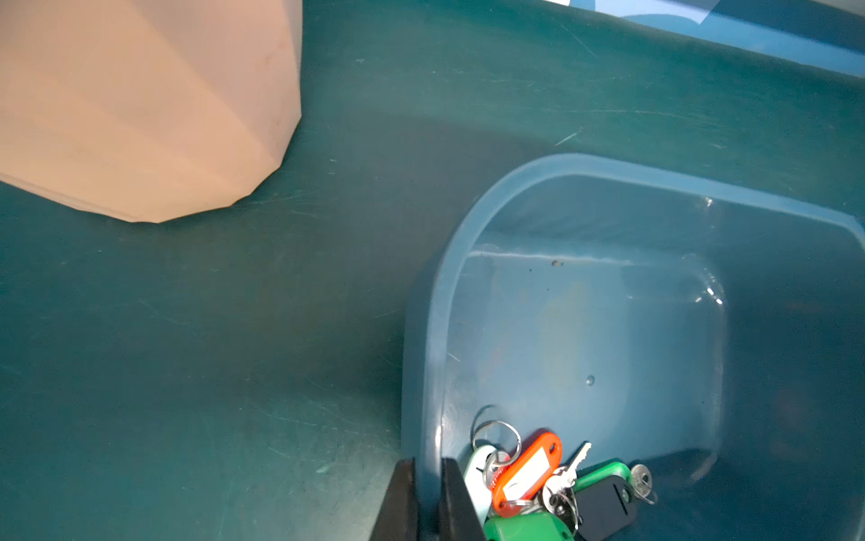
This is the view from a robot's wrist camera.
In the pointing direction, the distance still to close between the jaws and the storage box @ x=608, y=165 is 0.056 m.
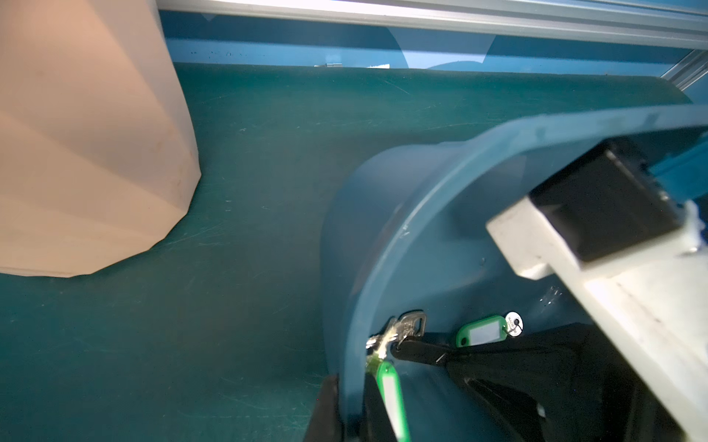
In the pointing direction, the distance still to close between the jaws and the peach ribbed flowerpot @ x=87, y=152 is 0.046 m.
